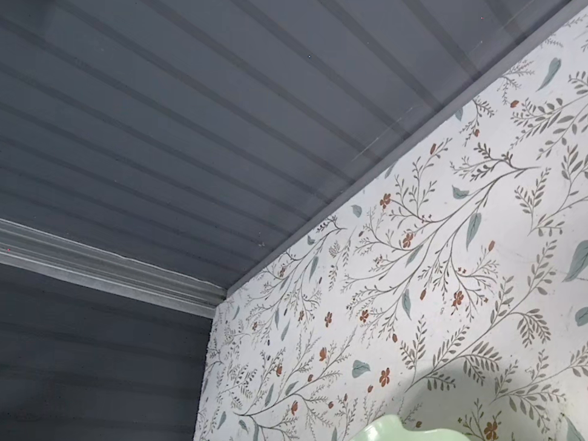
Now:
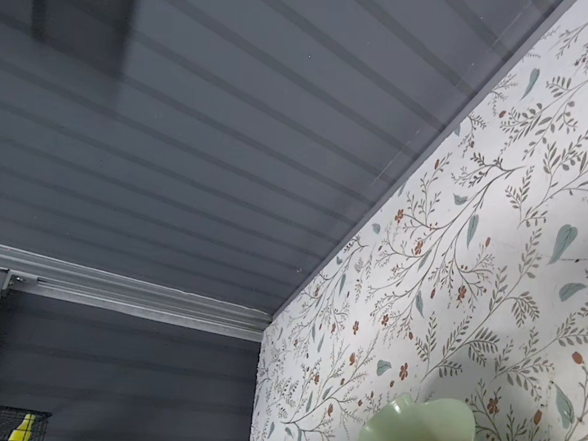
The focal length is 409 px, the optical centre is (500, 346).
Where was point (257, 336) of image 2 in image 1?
[208, 312]
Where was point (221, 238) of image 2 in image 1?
[172, 201]
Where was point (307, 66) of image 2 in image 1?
[291, 18]
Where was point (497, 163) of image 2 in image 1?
[506, 159]
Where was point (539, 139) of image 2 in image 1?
[558, 138]
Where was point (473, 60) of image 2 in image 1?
[483, 37]
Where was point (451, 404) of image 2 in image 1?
[450, 436]
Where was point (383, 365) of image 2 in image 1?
[360, 366]
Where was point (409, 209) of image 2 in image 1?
[398, 195]
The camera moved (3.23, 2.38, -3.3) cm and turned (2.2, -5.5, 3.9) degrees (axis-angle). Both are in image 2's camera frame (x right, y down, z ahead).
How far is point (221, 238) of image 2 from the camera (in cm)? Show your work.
Match in image 1: (172, 201)
Lens distortion: small, but non-square pixels can throw off triangulation
Depth: about 64.9 cm
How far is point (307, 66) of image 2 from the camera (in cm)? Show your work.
Match in image 1: (291, 18)
Lens distortion: small, but non-square pixels can throw off triangulation
Depth: about 43.0 cm
